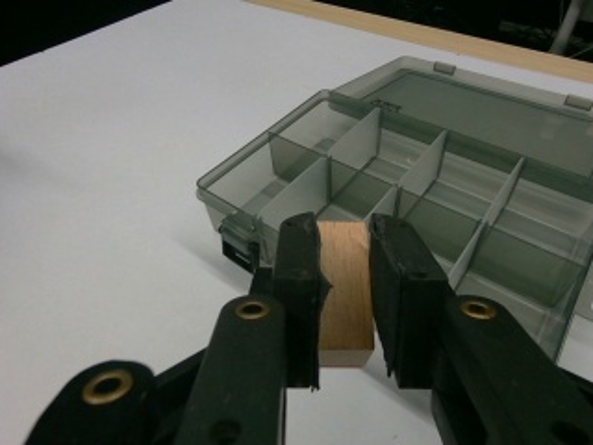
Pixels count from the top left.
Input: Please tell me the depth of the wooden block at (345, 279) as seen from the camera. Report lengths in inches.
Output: 3.7in
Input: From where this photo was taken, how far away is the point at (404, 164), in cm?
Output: 29.4cm
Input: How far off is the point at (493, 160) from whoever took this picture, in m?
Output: 0.244m
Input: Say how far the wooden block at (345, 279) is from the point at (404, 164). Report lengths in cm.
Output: 21.8cm
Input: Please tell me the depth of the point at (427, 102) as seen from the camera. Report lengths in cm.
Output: 34.0cm
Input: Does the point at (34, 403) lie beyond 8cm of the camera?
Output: Yes
